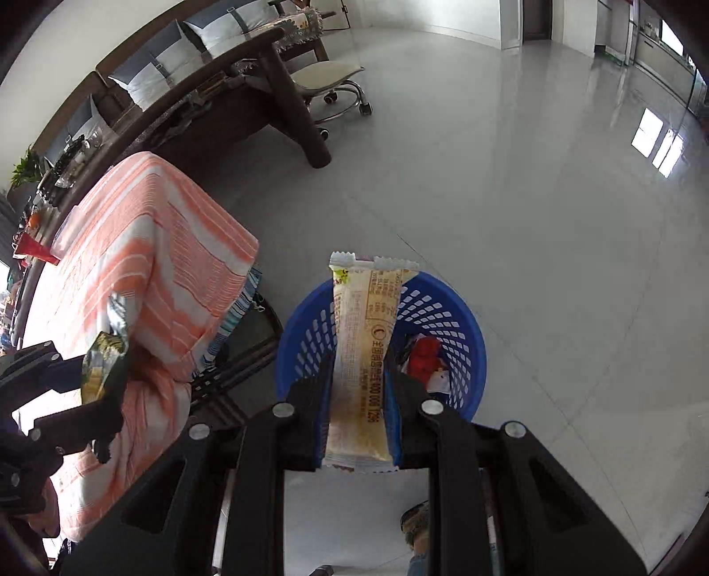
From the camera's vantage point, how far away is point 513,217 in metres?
0.607

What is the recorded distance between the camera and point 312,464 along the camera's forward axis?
0.202 ft

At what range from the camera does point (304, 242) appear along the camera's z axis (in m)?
0.709

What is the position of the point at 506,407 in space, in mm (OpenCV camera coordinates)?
(305, 230, 450)

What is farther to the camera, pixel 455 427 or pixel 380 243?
pixel 380 243

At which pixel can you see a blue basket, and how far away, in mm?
[442, 310], 345 mm

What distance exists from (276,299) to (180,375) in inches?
15.69

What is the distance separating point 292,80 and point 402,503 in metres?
1.034

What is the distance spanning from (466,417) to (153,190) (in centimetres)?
41.8

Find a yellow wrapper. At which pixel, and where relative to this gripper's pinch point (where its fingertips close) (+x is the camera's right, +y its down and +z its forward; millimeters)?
(360, 337), offset (2, -18, -18)

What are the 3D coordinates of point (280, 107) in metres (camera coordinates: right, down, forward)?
(-0.207, -0.527, 0.622)

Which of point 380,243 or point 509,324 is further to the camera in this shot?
point 380,243

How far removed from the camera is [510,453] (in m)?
0.054

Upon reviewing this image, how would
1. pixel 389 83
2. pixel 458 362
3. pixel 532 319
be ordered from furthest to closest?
pixel 389 83, pixel 532 319, pixel 458 362

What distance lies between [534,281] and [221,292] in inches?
25.02

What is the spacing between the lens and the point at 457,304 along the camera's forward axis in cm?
30.2

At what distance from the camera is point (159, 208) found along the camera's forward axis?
0.714ft

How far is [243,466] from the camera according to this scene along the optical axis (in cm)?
5.3

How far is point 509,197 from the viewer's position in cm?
63.2
